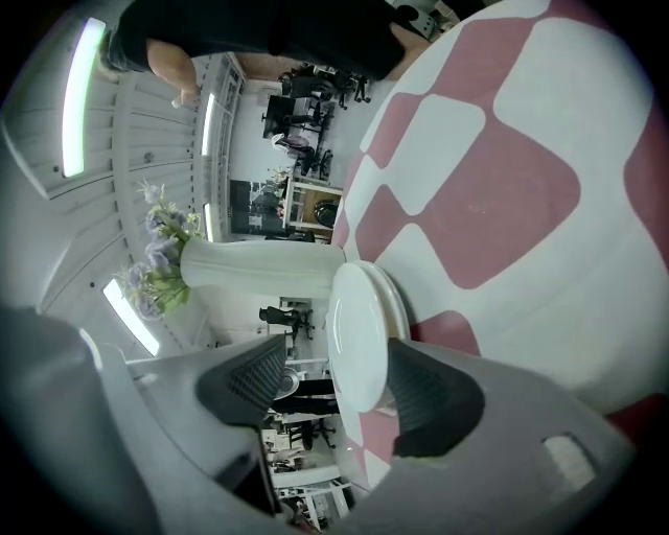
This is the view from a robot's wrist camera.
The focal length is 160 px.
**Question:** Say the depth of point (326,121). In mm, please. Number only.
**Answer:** 3227

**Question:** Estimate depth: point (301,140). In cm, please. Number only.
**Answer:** 258.5

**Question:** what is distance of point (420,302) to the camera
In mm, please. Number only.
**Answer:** 102

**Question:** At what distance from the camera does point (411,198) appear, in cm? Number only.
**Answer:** 11.4

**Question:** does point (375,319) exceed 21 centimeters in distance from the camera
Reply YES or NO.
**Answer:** NO

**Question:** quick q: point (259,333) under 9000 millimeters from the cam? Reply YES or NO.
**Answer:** YES

